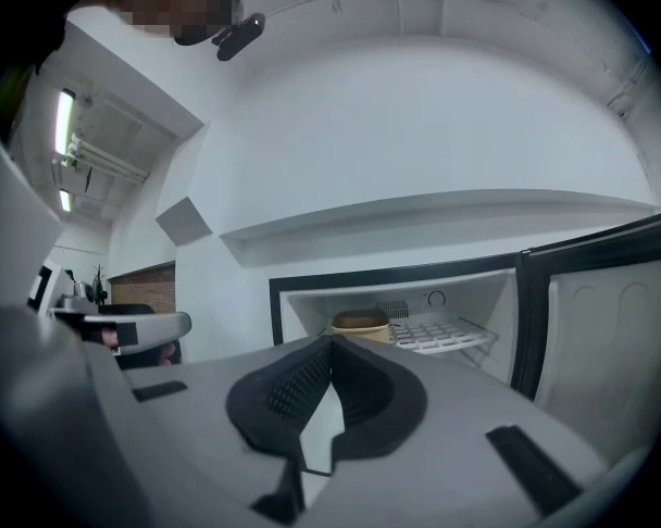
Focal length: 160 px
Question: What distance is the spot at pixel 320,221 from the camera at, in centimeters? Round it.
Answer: Approximately 66 cm.

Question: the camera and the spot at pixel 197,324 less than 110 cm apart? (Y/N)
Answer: Y

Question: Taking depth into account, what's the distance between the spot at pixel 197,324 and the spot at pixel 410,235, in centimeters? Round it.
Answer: The distance is about 106 cm.

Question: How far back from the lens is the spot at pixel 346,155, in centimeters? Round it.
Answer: Its depth is about 56 cm.

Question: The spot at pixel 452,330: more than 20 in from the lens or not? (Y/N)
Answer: N

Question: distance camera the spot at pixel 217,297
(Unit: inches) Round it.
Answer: Its depth is about 26 in.

